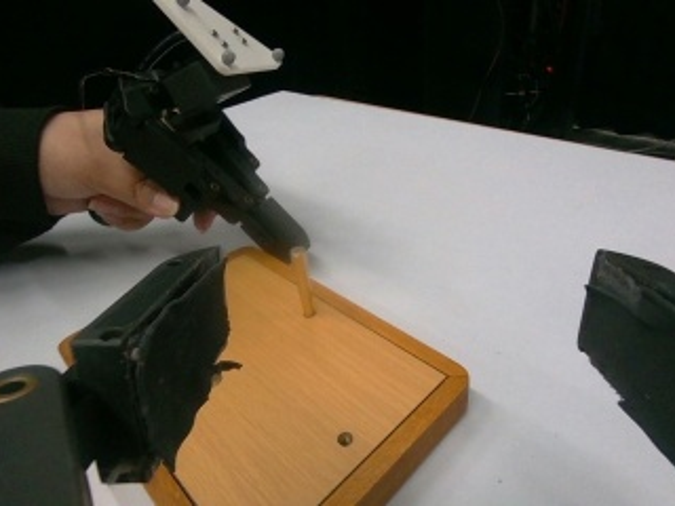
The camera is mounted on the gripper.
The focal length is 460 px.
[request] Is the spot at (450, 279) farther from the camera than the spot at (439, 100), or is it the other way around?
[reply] the spot at (439, 100)
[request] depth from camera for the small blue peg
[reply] small blue peg not visible
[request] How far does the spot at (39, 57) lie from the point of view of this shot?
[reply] about 726 mm
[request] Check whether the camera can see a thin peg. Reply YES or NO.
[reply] YES
